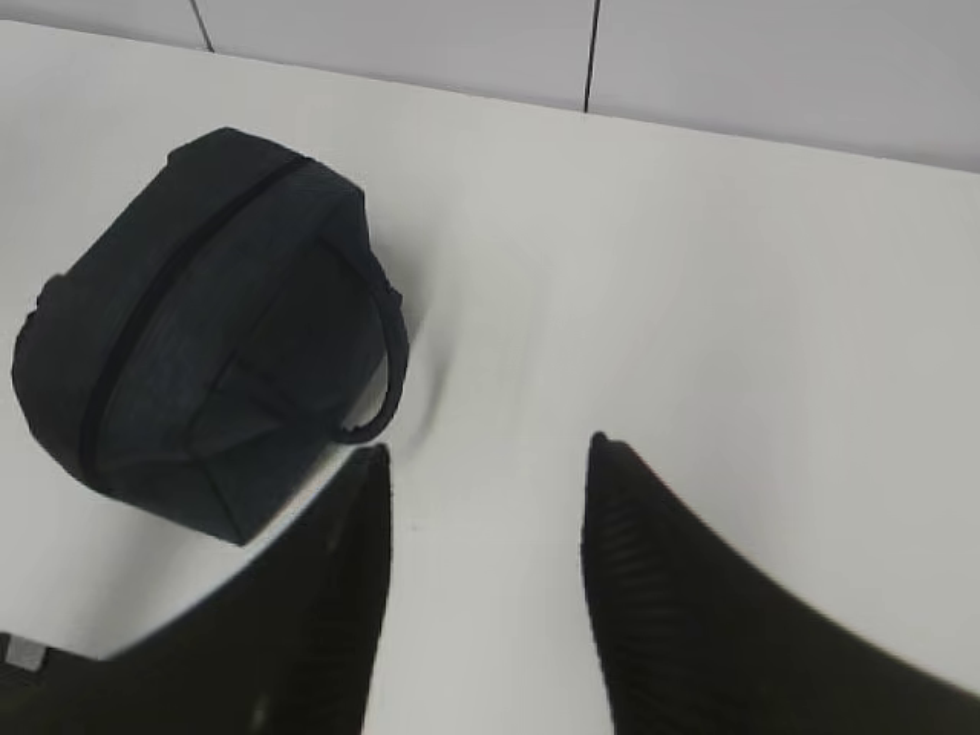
- the bag at column 192, row 363 depth from viewpoint: 35.2 centimeters
- the bag at column 192, row 363 L/R: left
